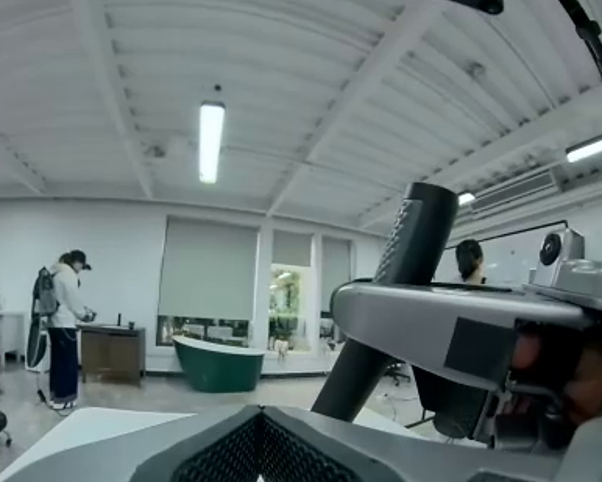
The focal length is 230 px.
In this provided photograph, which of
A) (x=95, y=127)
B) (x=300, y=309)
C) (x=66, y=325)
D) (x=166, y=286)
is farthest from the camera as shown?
(x=300, y=309)

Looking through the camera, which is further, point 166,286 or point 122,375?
point 166,286

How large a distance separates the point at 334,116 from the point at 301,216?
86.69 inches

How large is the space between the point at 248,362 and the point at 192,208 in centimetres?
261.2

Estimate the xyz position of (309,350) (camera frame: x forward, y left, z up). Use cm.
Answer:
(382.8, -19.4, -188.3)

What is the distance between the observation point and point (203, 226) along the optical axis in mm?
3711

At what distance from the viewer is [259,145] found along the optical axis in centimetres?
267.6

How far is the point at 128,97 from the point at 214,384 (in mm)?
3330

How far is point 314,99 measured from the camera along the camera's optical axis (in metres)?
2.071

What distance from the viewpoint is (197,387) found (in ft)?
7.945

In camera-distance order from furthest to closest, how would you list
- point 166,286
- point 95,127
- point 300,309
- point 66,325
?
point 300,309, point 166,286, point 95,127, point 66,325

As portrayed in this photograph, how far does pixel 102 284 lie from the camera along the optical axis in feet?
8.912

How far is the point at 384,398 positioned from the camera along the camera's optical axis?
109.13 inches

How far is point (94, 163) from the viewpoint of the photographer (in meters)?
2.462

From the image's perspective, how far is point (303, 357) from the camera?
3684 millimetres

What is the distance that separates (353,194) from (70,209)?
178.34 inches

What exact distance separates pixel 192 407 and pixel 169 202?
311.3 centimetres

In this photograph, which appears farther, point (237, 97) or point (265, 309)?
point (265, 309)

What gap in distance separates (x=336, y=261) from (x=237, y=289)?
1940 millimetres

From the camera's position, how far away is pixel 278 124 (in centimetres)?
236.9

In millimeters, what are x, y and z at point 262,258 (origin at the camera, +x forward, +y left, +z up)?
(3958, 642, -281)

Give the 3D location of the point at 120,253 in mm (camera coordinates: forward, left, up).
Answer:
(2979, 2730, -84)

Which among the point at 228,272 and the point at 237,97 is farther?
the point at 228,272
